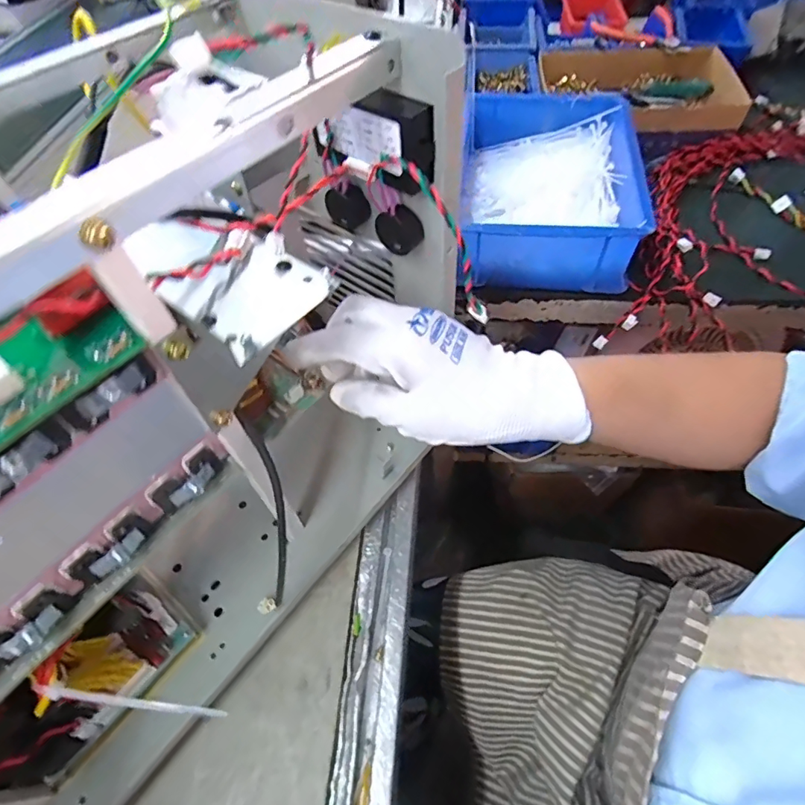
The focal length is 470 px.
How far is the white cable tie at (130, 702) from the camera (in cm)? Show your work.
Edges: (34, 689), (224, 717)
Real span: about 9.6 cm
Span in the image = sqrt((224 - 34)^2 + (717 - 689)^2) = 192 px
Distance = focal length * real span / span in the image = 470 * 9.6 / 192 = 23.5 cm
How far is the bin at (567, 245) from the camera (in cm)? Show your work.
Edges: (559, 96), (559, 292)
Real span: about 23.7 cm
Span in the image = 292 - 96 = 196 px
Distance = focal length * real span / span in the image = 470 * 23.7 / 196 = 56.8 cm
